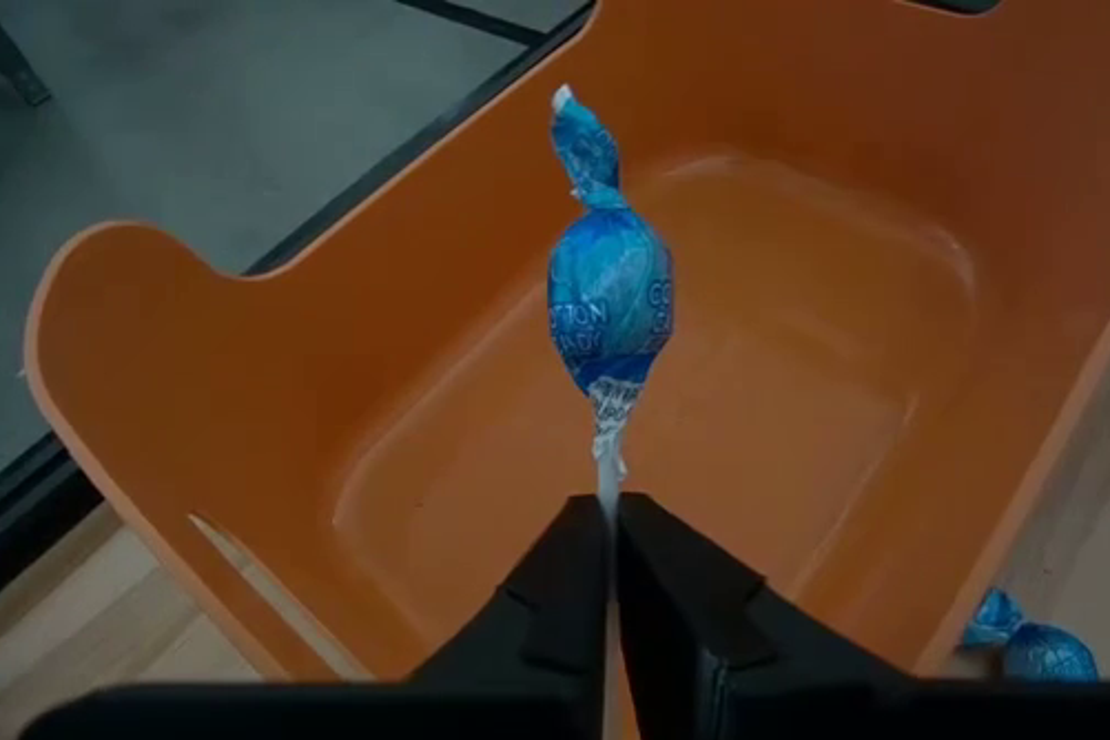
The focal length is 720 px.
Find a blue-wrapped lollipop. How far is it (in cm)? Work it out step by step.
Position in the image: (610, 262)
Endpoints: (548, 302), (672, 302)
Apparent span = 672 - 548 = 124 px
Physical span: about 1.8 cm
Distance from the camera = focal length * physical span / apparent span = 720 * 1.8 / 124 = 10.5 cm
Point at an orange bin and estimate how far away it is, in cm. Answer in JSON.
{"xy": [916, 173], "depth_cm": 26.7}
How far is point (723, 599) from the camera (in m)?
0.07
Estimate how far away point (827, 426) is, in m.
0.24
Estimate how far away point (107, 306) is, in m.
0.17
